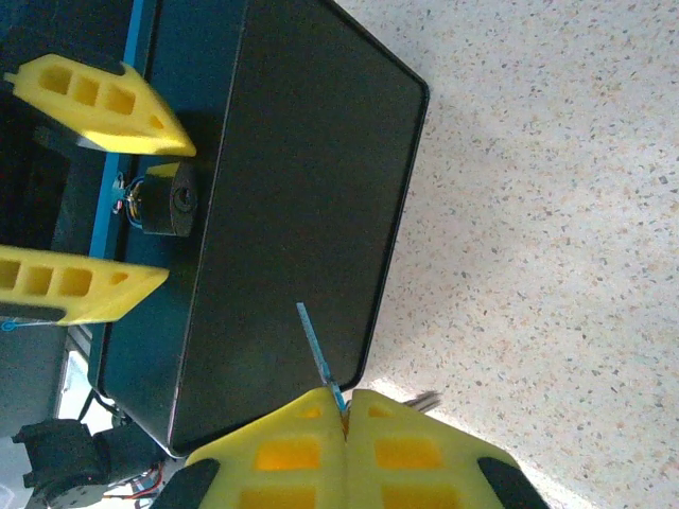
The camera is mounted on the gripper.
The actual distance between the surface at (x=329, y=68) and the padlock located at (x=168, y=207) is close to 11.4 centimeters.
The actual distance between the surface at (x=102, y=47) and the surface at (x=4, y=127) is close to 56.1 centimeters.
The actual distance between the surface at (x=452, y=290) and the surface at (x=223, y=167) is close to 18.4 centimeters.
